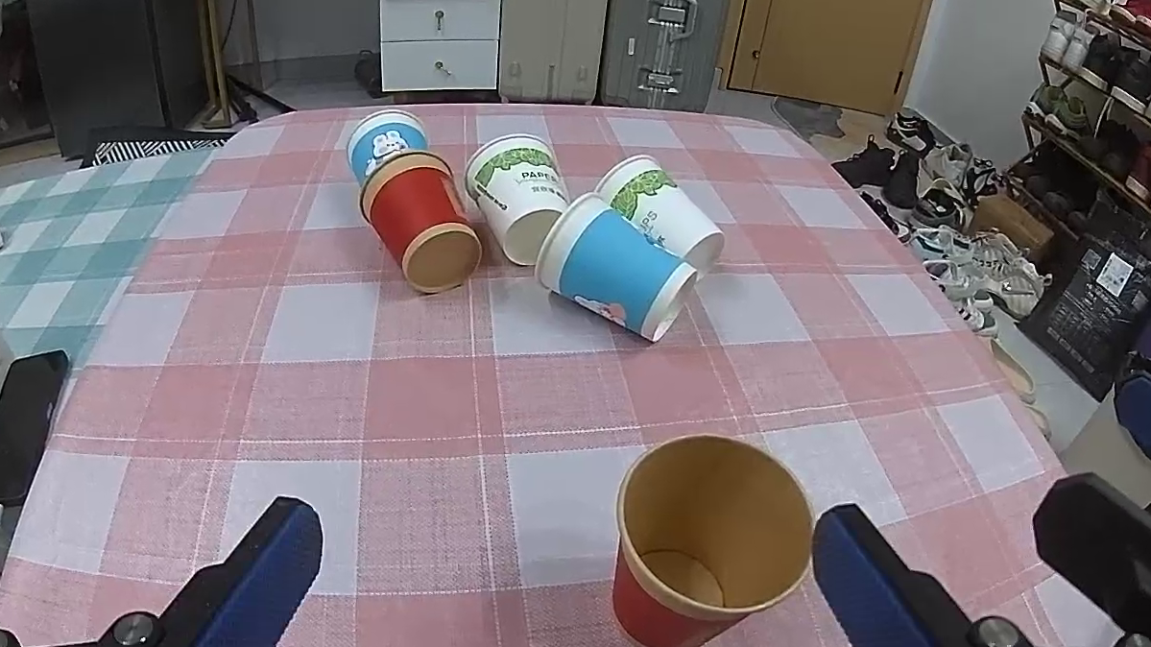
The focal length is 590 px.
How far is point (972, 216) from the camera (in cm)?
159.8
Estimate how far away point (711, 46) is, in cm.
161.3
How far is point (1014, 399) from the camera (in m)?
0.373
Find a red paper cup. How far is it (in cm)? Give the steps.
Location: (413, 205)
Endpoints: (386, 247), (458, 199)
Span in pixels = √((458 - 386)² + (247 - 199)²) = 87 px
True span ≈ 5.8 cm
Distance from the camera = focal length × true span / span in pixels = 590 × 5.8 / 87 = 39.3 cm
